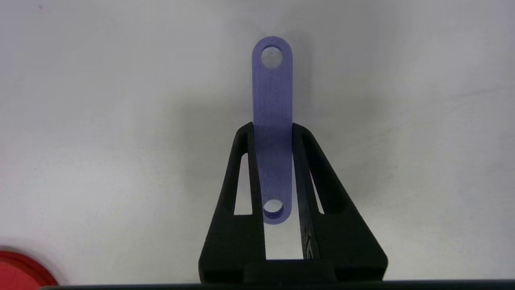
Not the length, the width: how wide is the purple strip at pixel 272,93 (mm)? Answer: That'd be about 17 mm.
